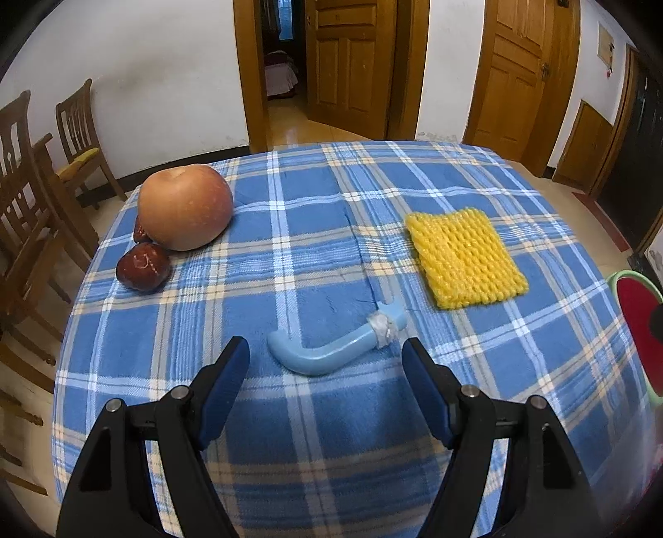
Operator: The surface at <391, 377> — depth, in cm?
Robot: 12.4 centimetres.
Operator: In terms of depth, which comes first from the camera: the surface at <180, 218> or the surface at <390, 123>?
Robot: The surface at <180, 218>.
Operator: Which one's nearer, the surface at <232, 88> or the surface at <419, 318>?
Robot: The surface at <419, 318>.
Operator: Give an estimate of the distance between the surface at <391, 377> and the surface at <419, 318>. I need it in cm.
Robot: 4.1 centimetres.
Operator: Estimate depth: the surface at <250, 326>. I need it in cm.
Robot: 14.4 centimetres.
